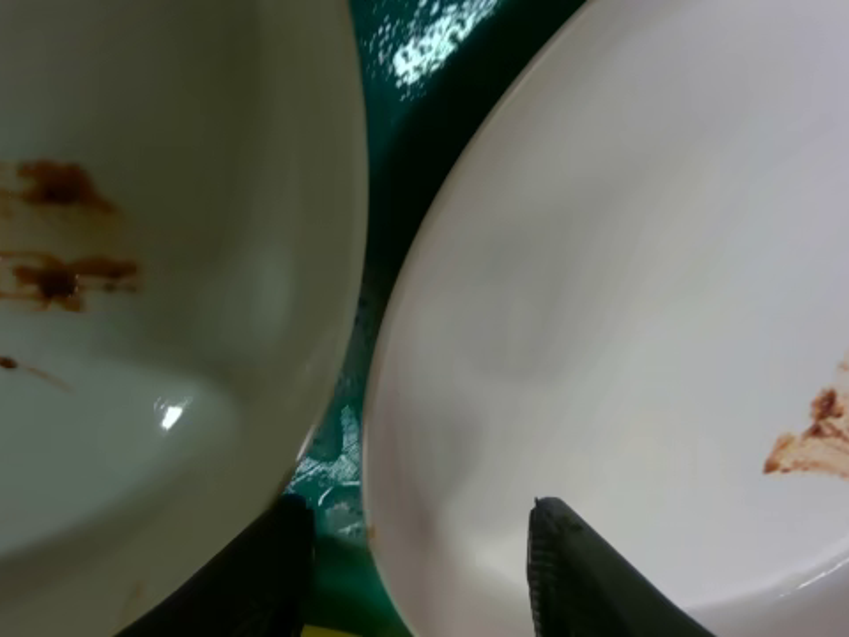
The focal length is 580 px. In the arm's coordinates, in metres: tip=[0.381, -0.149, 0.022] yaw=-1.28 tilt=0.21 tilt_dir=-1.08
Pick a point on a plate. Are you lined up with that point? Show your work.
Plate: at (680, 353)
Where the gripper would land: (394, 448)
Gap right in the image: about 0.063 m
Gap up in the image: about 0.014 m
Image right, in the arm's axes = (cos(yaw), sin(yaw)) = (cos(-1.28), sin(-1.28)) = (0.287, -0.958)
Image up, in the arm's axes = (-sin(yaw), cos(yaw)) = (0.958, 0.287)
Move = gap right * image right + gap up * image up = 0.063 * (0.287, -0.958) + 0.014 * (0.958, 0.287) = (0.031, -0.056) m
Target = tip + move = (0.381, -0.149) + (0.031, -0.056) = (0.412, -0.205) m
Length of the move = sqrt(0.031^2 + (-0.056)^2) = 0.064 m
Lined up (within 0.02 m)? 0.064 >= 0.02, so no
